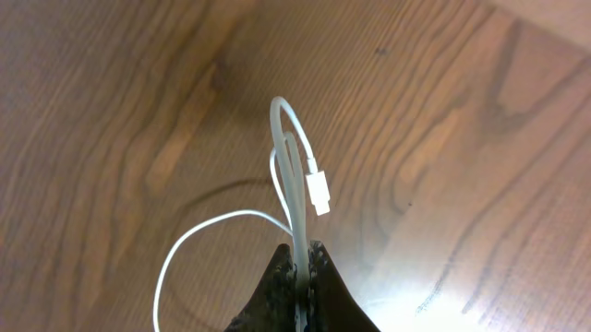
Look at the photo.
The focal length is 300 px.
Query: I'm wondering how far the surface at (385, 306) is from the surface at (48, 203). (Unit: cm)
Result: 28.9 cm
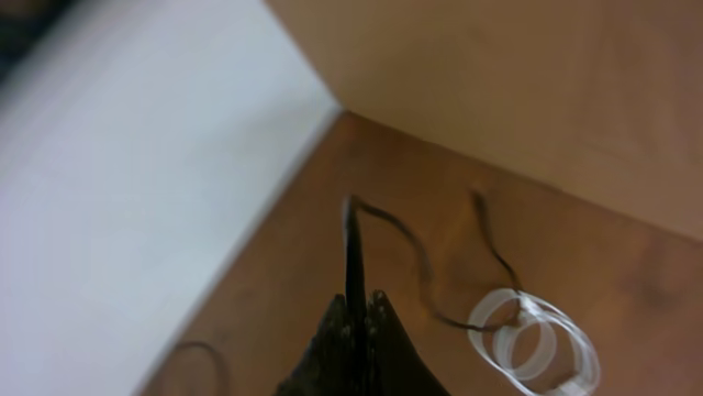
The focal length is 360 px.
Query: I'm wondering how far the surface at (135, 109) is from the surface at (252, 263). (Unit: cm)
Result: 32.4 cm
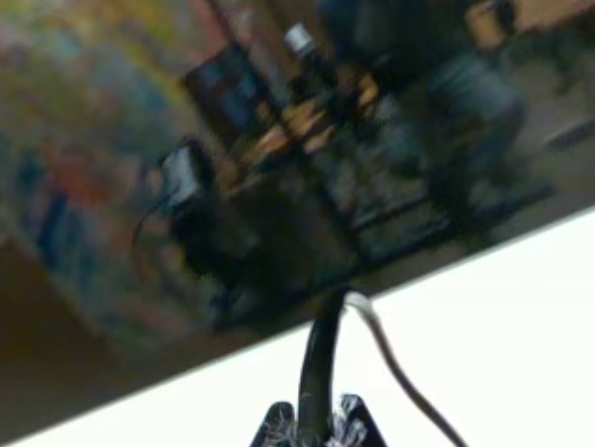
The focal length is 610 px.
Query: I'm wondering how far the surface at (455, 278) is from the surface at (575, 263). (Unit: cm)
Result: 9.3 cm
